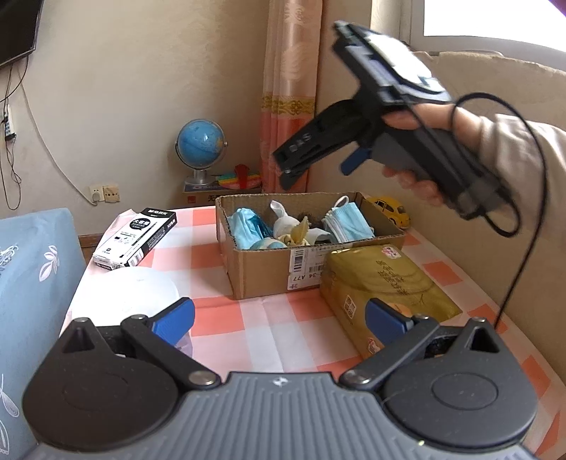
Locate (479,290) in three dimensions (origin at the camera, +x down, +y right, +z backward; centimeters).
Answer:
(8.3, 31.3, -32.3)

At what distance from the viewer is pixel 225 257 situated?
32.2 centimetres

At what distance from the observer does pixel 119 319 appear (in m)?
0.167

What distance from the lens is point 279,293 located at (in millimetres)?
304

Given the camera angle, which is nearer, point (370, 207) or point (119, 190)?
point (370, 207)

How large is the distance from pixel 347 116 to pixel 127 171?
48.57 inches

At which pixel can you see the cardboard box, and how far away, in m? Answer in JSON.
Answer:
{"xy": [269, 272], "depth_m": 0.277}

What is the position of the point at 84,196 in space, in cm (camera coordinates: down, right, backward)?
(-21.1, -101.5, -107.7)

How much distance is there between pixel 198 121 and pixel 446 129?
103.2 cm

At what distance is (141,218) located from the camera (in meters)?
0.397

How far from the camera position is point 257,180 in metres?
1.138

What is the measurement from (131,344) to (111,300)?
13.0cm

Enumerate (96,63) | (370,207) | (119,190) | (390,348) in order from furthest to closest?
(119,190)
(96,63)
(370,207)
(390,348)

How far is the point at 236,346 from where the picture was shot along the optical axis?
23.8 centimetres

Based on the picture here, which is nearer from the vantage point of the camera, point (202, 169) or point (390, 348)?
point (390, 348)

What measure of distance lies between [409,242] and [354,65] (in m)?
0.358

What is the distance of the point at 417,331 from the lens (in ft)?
0.266

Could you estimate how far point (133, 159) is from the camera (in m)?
1.084
